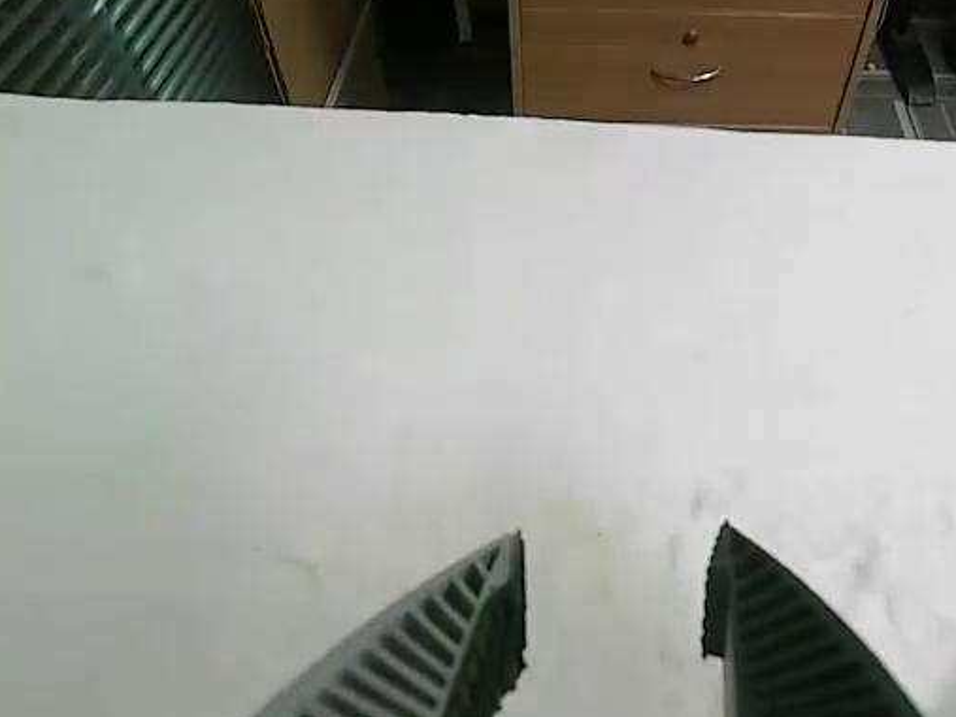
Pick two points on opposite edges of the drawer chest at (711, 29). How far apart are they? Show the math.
Physical size ≈ 54.8 cm
Edges: (511, 29), (873, 29)
Size in the image = 873 - 511 = 362 px
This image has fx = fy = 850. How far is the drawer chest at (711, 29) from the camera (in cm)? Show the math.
Distance from the camera = focal length · physical size / size in the image = 850 · 54.8 / 362 = 128.7 cm
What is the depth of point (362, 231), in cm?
45.7
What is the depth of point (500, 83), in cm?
188.9
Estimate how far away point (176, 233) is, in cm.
45.6
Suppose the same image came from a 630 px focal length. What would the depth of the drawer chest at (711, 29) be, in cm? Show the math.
Distance from the camera = focal length · physical size / size in the image = 630 · 54.8 / 362 = 95.4 cm
